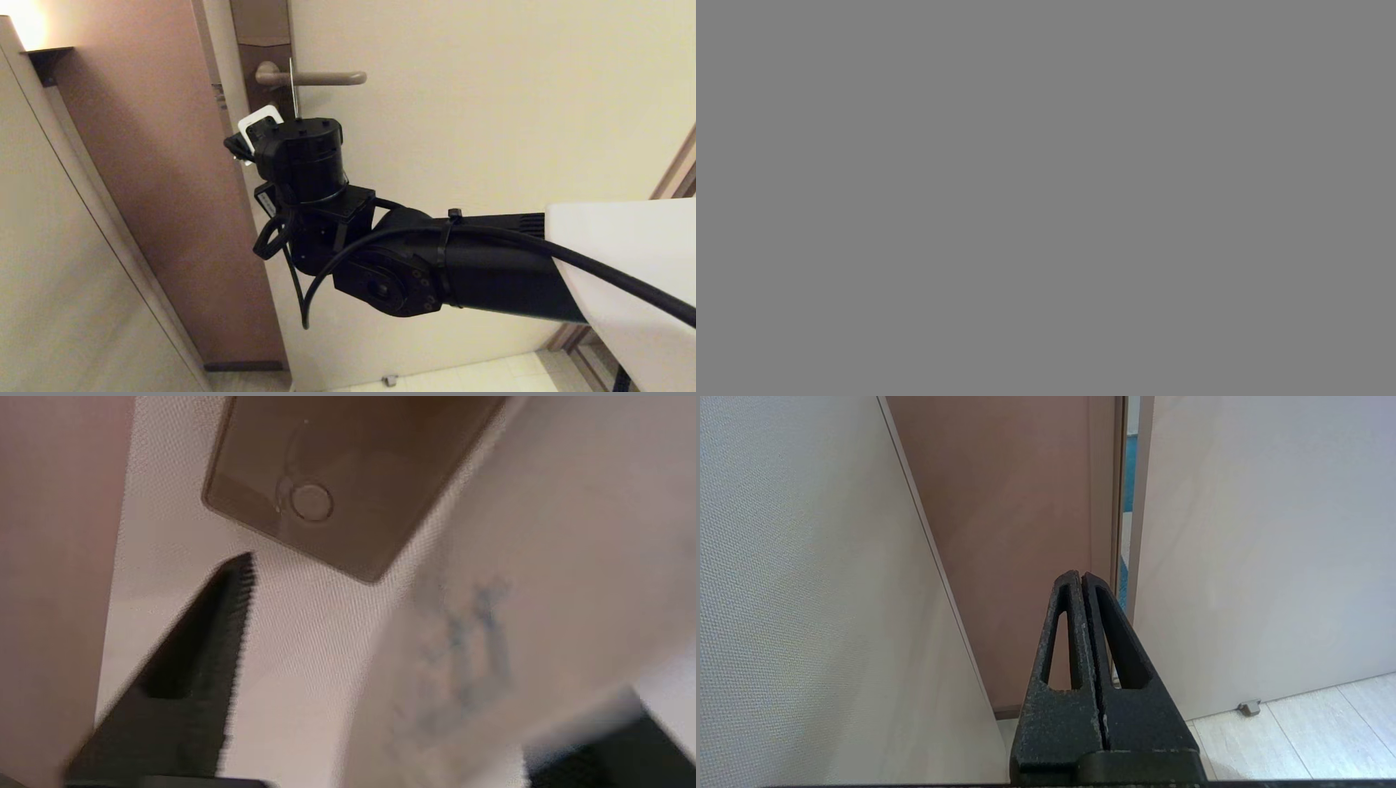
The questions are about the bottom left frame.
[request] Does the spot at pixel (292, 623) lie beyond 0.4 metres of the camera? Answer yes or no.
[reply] no
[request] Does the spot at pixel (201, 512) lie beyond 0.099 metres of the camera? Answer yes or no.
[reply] yes
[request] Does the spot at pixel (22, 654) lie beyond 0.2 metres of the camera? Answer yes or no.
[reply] yes
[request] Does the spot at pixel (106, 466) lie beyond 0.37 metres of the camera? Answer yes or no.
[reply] no
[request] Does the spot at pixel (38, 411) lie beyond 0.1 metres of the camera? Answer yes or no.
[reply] yes
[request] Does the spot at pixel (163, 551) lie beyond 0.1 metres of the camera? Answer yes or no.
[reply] yes
